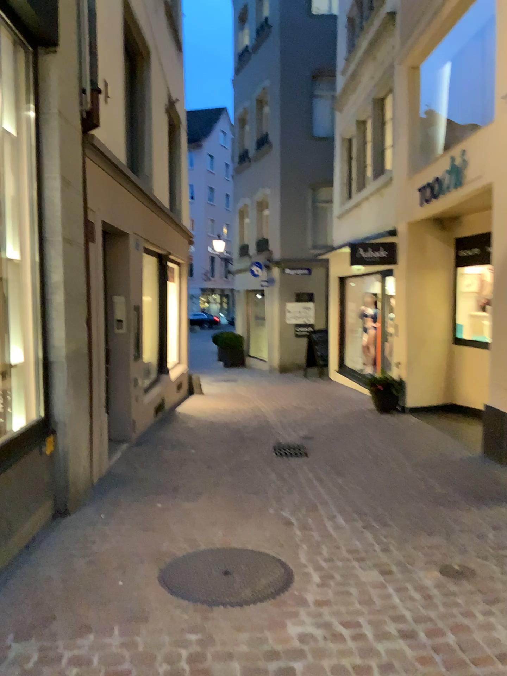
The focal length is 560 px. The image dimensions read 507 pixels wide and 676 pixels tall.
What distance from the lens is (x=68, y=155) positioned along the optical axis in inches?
152

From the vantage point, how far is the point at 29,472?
342 centimetres

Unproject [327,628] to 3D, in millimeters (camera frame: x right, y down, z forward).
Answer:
(335, 1331, 2506)

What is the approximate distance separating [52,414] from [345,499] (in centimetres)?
231

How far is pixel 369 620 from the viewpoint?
8.44 ft

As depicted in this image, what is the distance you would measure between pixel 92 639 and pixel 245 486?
8.16ft

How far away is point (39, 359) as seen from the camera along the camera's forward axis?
12.8 feet

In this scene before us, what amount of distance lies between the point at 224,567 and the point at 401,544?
3.87 feet

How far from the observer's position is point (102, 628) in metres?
2.50

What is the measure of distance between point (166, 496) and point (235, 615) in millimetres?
2026

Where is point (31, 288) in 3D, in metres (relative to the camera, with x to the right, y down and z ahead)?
(-1.51, -0.29, 3.84)

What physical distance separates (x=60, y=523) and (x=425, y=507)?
265 cm

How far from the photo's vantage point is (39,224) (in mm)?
3873

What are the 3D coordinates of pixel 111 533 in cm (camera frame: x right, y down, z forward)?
(-93, 134, 370)

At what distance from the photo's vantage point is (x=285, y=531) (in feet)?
12.4

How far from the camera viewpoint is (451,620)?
255 centimetres

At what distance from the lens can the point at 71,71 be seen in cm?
377
